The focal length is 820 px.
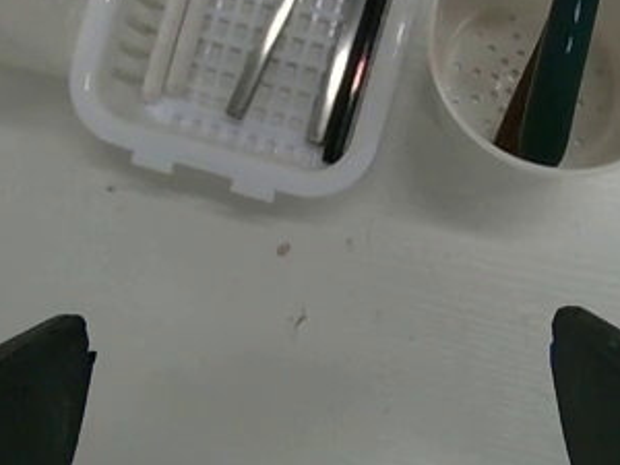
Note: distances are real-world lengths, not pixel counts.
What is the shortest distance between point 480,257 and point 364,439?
0.079 metres

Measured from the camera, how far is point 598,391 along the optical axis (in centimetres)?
12.0

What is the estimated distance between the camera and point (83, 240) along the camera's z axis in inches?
12.39

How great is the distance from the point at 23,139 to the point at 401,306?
15.8 cm

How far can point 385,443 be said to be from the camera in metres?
0.300

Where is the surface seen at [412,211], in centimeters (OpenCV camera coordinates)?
(3.8, -0.8, 29.9)

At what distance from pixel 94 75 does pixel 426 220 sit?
0.415 ft

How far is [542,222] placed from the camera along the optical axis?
293 millimetres

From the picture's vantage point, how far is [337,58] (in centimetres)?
29.5

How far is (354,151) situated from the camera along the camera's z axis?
10.36 inches

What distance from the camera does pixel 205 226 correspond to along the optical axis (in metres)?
0.309

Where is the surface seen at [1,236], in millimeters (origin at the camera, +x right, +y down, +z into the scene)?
(-119, 2, 319)

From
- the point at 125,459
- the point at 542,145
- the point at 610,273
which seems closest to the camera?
the point at 542,145

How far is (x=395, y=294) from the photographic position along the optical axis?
30.0 centimetres

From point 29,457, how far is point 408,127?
20.6 centimetres

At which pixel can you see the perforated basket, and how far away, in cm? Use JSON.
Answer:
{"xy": [127, 65], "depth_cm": 29.2}

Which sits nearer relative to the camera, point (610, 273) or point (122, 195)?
point (610, 273)

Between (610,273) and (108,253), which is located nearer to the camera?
(610,273)
